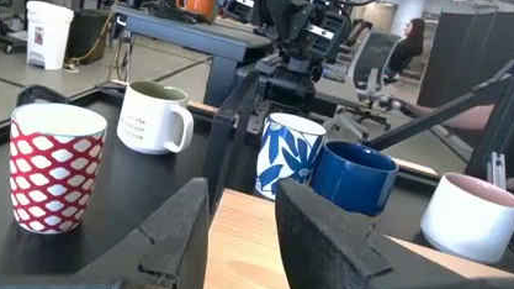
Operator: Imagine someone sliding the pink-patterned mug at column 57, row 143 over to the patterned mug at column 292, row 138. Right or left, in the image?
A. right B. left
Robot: A. right
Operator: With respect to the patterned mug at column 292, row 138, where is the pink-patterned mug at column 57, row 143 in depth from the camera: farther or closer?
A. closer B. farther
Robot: A. closer
